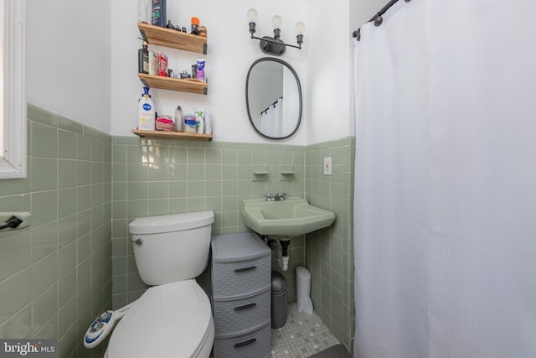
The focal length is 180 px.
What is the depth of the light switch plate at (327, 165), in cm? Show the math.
Edge pixels: (327, 157), (327, 175)
Real span ≈ 12.6 cm
Span in the image = 175 - 157 = 18 px
Depth = focal length · real span / span in the image = 180 · 12.6 / 18 = 126.0 cm
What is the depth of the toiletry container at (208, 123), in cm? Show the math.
Edge pixels: (208, 110), (208, 134)
Real span ≈ 16.4 cm
Span in the image = 134 - 110 = 24 px
Depth = focal length · real span / span in the image = 180 · 16.4 / 24 = 123.0 cm
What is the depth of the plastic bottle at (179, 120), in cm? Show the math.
Edge pixels: (178, 105), (178, 132)
Real span ≈ 17.4 cm
Span in the image = 132 - 105 = 27 px
Depth = focal length · real span / span in the image = 180 · 17.4 / 27 = 116.0 cm
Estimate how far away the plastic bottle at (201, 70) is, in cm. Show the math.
Edge pixels: (201, 59), (201, 81)
Real span ≈ 14.3 cm
Span in the image = 81 - 59 = 22 px
Depth = focal length · real span / span in the image = 180 · 14.3 / 22 = 117.0 cm
